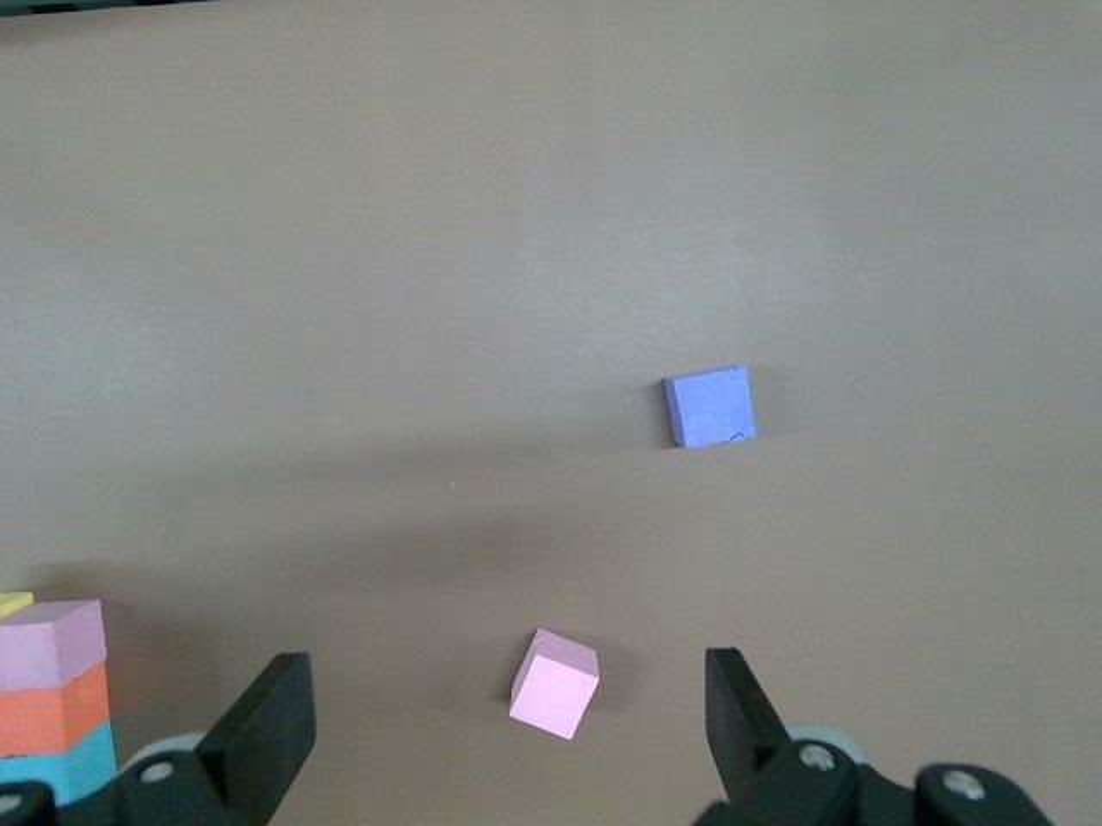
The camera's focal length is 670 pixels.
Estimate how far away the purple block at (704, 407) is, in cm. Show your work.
Actual size ~ 6.6 cm
Opposite edges: (671, 413), (750, 401)
Size in the image = sqrt((750 - 671)**2 + (413 - 401)**2) = 80 px
Distance = focal length * actual size / size in the image = 670 * 6.6 / 80 = 55.3 cm
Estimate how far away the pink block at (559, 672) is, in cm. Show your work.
Actual size ~ 7.5 cm
Opposite edges: (538, 726), (572, 643)
Size in the image = sqrt((572 - 538)**2 + (726 - 643)**2) = 90 px
Distance = focal length * actual size / size in the image = 670 * 7.5 / 90 = 55.8 cm
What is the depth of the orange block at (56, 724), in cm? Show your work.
Actual size ~ 5.5 cm
Opposite edges: (47, 691), (64, 751)
Size in the image = sqrt((64 - 47)**2 + (751 - 691)**2) = 62 px
Distance = focal length * actual size / size in the image = 670 * 5.5 / 62 = 59.4 cm
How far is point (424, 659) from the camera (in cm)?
63.2
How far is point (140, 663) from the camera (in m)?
0.636
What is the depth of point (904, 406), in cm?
60.7
